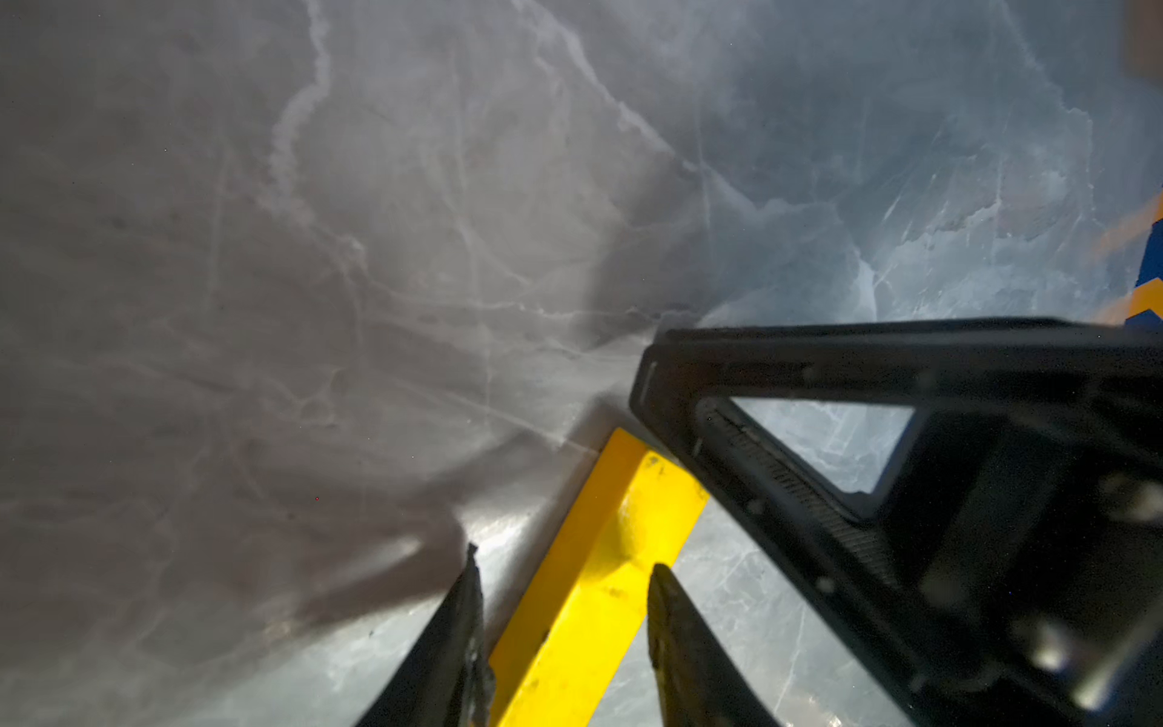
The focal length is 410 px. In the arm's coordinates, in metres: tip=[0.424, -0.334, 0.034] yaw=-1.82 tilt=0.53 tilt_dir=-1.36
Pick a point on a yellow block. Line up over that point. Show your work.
Yellow block: at (627, 526)
Going straight down, the gripper lands at: (560, 573)
Error right in the image ≈ 0.017 m
Error up in the image ≈ 0.010 m
Image right, in the arm's axes = (cos(yaw), sin(yaw)) = (cos(-1.82), sin(-1.82)) = (-0.247, -0.969)
Image up, in the arm's axes = (-sin(yaw), cos(yaw)) = (0.969, -0.247)
Move = error right * image right + error up * image up = 0.017 * (-0.247, -0.969) + 0.010 * (0.969, -0.247) = (0.005, -0.019) m
Goal = tip + move = (0.424, -0.334) + (0.005, -0.019) = (0.429, -0.353) m
Length of the move = sqrt(0.005^2 + (-0.019)^2) = 0.01965 m
Lined up before moving (within 0.02 m)? 0.01965 < 0.02, so yes
